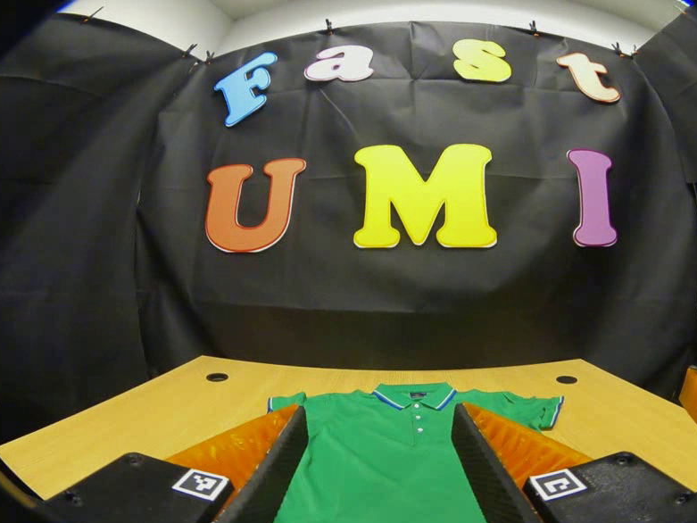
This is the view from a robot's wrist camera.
In this picture, how far from the camera is the wooden table at x=173, y=405? In millimetres, please.
425
Is point x=445, y=69 at a shallower depth than the green polo shirt at x=387, y=477? True or false?
false
What depth does the camera see point x=463, y=276 at? In millimetres, please.
612
Measure the green polo shirt at x=387, y=477 to the wooden table at x=173, y=405, straight line. In millimetres, please.
433
Guess how far point x=195, y=107 is from the lens. In millimetres, please.
755
How far does the camera sit from point x=381, y=165? In millimetres, please.
674
How far are point x=593, y=239 and point x=463, y=276 from each other? In millimetres, please.
369
